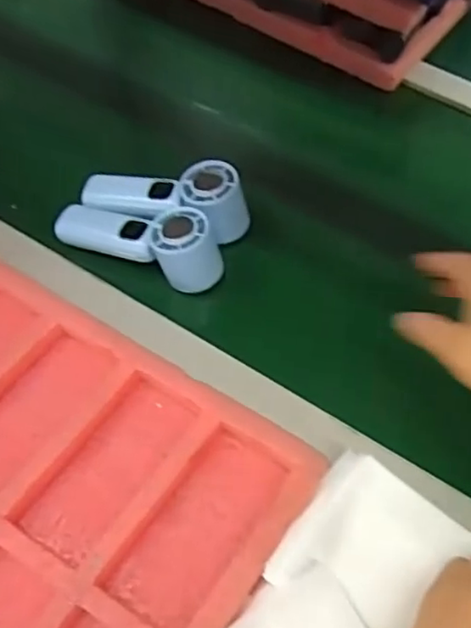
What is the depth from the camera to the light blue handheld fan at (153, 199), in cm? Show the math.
Edge pixels: (88, 179), (250, 225)
True span across the line of sight ≈ 15.6 cm
Span in the image = sqrt((250 - 88)^2 + (225 - 179)^2) = 168 px
Focal length ≈ 620 px
Distance from the camera = focal length * true span / span in the image = 620 * 15.6 / 168 = 57.6 cm
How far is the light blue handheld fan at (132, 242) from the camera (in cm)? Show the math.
Edge pixels: (62, 210), (222, 277)
True span across the line of sight ≈ 15.6 cm
Span in the image = sqrt((222 - 62)^2 + (277 - 210)^2) = 173 px
Distance from the camera = focal length * true span / span in the image = 620 * 15.6 / 173 = 55.9 cm
